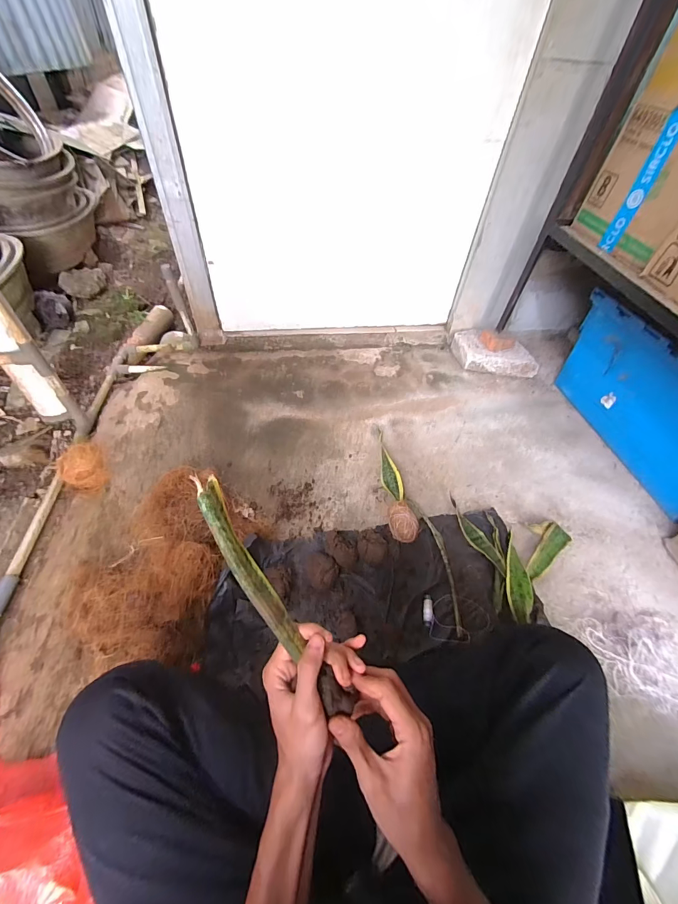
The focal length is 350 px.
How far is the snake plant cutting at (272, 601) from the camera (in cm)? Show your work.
Endpoints: (191, 476), (345, 715)
Real size ≈ 24.4 cm
Size in the image = √((345 - 191)² + (715 - 476)²) = 284 px
Distance = focal length · real size / size in the image = 350 · 24.4 / 284 = 30.1 cm
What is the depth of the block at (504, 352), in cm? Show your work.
Endpoints: (450, 348), (537, 362)
Real size ≈ 30.3 cm
Size in the image = √((537 - 450)² + (362 - 348)²) = 88 px
Distance = focal length · real size / size in the image = 350 · 30.3 / 88 = 120.5 cm
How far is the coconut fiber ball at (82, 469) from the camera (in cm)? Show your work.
Endpoints: (56, 467), (107, 467)
Real size ≈ 12.1 cm
Size in the image = 107 - 56 = 51 px
Distance = focal length · real size / size in the image = 350 · 12.1 / 51 = 83.0 cm
